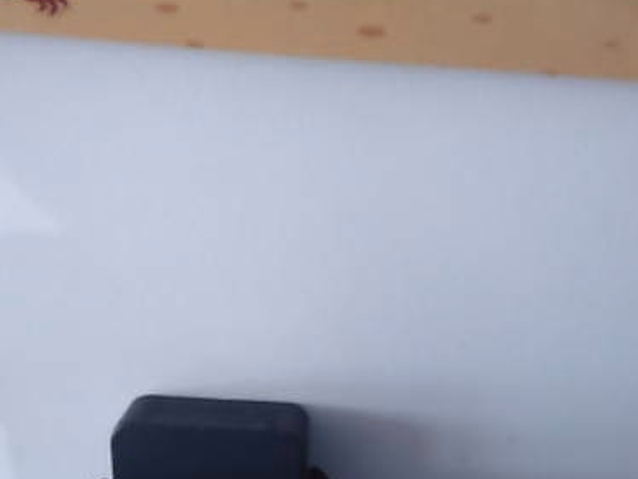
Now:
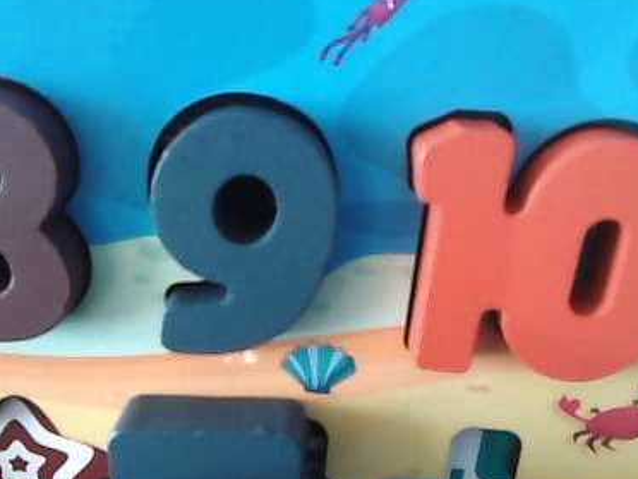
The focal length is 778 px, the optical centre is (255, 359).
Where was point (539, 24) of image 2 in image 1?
out of view
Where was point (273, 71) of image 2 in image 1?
out of view
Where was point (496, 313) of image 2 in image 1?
out of view
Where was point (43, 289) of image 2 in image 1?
out of view
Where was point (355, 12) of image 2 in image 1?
out of view
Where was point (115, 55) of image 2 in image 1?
out of view
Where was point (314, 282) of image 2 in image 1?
out of view
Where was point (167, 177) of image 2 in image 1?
out of view
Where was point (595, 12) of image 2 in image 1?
out of view
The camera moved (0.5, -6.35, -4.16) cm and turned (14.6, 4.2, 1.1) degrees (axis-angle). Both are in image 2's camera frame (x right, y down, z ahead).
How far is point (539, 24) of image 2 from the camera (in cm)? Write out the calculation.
Match in image 1: out of view, so can't triangulate
Depth: about 10.5 cm
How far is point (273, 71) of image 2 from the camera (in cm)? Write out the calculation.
Match in image 1: out of view, so can't triangulate
Depth: about 10.9 cm
